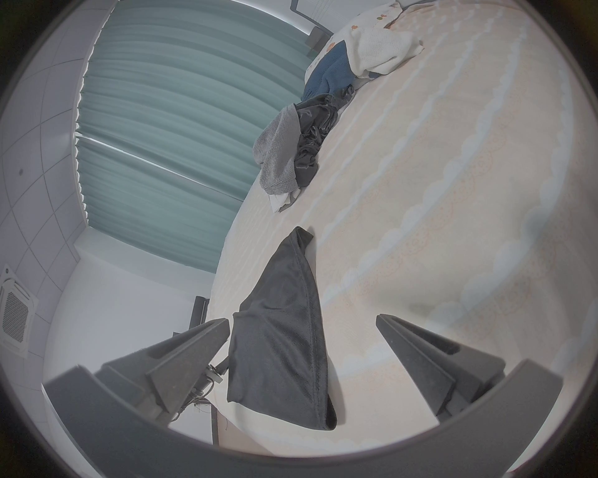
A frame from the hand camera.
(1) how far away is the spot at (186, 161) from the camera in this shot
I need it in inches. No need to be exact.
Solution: roughly 53 inches
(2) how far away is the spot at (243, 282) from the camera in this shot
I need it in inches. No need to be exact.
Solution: roughly 19 inches
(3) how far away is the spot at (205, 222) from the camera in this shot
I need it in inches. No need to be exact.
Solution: roughly 74 inches
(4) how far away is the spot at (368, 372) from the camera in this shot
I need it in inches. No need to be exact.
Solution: roughly 4 inches
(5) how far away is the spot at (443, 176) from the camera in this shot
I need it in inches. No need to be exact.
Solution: roughly 4 inches
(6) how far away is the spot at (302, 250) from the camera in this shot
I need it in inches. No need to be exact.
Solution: roughly 9 inches
